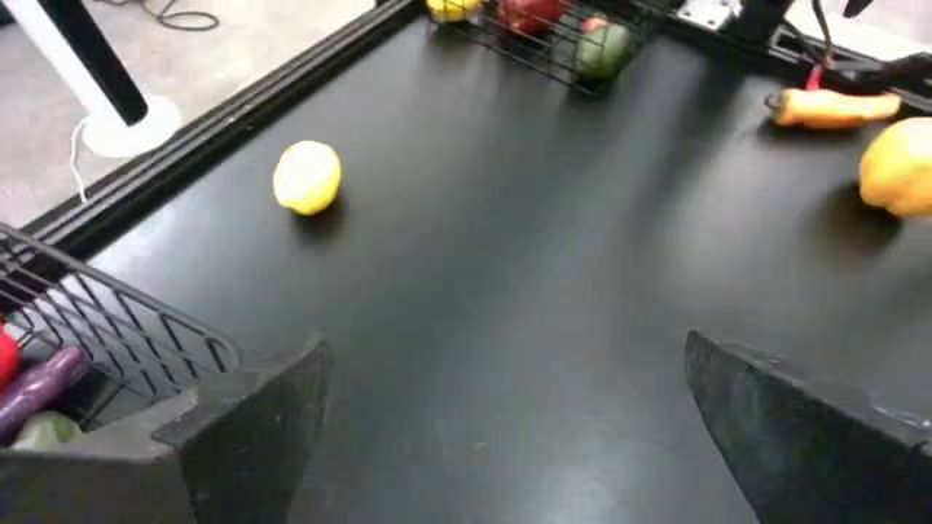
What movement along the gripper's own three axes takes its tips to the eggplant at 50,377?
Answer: Left 27.8 centimeters, down 11.3 centimeters, forward 15.8 centimeters.
